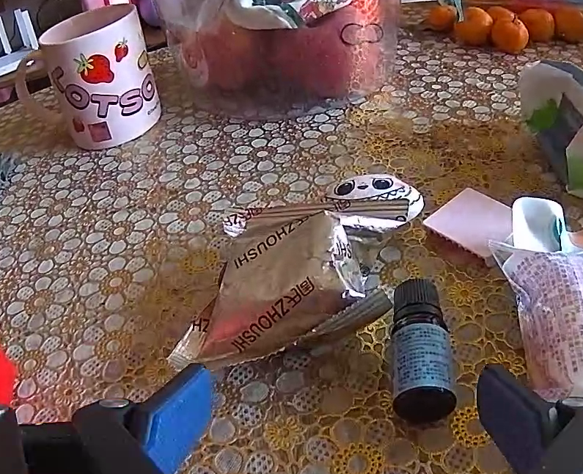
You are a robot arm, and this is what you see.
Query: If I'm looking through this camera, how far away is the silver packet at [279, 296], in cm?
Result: 21.7 cm
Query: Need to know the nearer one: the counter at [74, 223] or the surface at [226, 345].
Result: The surface at [226, 345]
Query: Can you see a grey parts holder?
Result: No
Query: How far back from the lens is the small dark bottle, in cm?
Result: 20.1 cm
